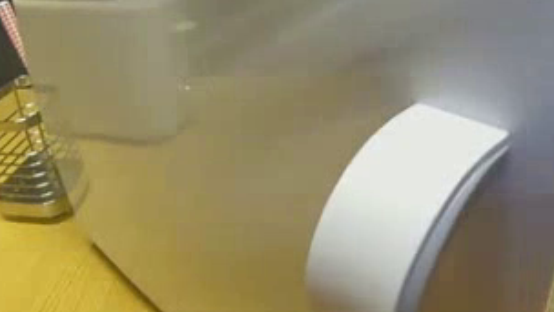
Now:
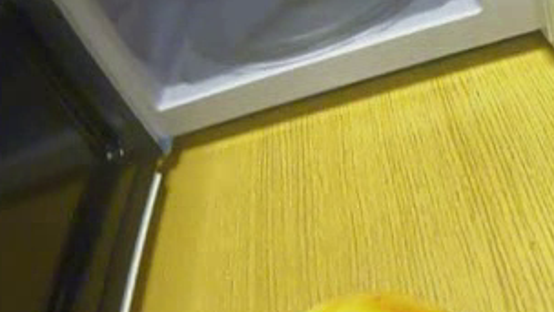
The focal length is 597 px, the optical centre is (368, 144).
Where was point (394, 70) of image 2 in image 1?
hidden
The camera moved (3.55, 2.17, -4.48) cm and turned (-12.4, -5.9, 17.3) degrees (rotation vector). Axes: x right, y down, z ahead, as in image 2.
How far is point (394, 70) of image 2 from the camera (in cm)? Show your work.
In image 1: hidden, so can't triangulate
Depth by eye ≈ 45.2 cm
